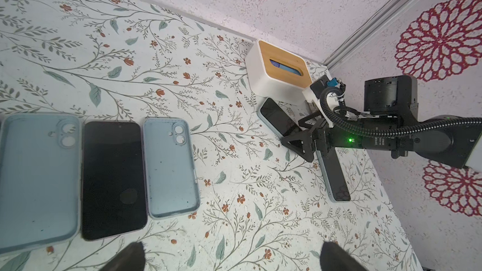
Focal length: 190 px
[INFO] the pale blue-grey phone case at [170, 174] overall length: 14.9 cm
